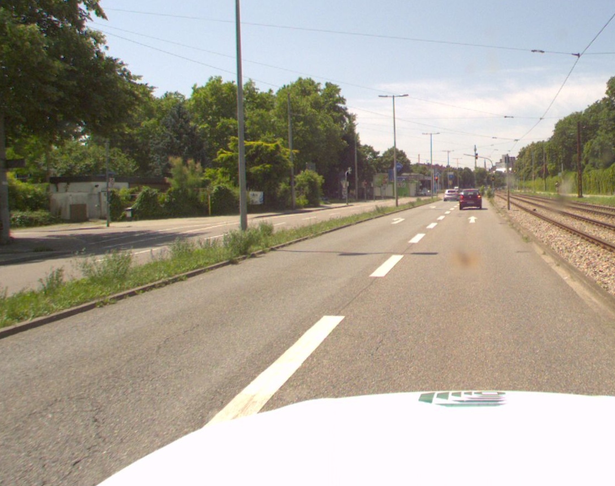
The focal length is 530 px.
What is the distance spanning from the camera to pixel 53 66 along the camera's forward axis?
68.7ft

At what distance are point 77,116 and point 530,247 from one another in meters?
20.5

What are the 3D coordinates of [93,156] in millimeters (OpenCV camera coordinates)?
(-23271, -10227, 70238)

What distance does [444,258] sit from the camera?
10.9 metres

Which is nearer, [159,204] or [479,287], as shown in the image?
[479,287]

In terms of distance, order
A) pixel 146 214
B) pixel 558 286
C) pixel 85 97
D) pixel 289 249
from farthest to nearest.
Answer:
1. pixel 146 214
2. pixel 85 97
3. pixel 289 249
4. pixel 558 286

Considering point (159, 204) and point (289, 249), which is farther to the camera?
point (159, 204)

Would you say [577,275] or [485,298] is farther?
[577,275]

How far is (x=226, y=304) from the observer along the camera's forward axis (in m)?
7.71

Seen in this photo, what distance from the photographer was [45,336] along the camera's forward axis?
272 inches

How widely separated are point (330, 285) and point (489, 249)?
523 centimetres

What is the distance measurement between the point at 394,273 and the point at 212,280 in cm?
315

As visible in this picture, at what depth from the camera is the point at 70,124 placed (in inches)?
1114

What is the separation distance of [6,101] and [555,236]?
1909 centimetres

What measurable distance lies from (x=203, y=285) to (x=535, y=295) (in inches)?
213

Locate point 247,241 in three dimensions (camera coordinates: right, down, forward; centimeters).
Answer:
(-123, -6, 1353)

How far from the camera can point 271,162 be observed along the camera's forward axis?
48942 millimetres

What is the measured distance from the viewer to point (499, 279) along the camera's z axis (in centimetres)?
816

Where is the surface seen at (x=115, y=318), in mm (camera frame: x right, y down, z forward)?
(-2167, 859, 7501)

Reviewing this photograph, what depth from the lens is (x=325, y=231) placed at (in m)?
19.9

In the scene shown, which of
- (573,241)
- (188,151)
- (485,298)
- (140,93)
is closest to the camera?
(485,298)

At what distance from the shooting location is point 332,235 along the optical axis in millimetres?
18572

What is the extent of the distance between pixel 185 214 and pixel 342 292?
35828mm
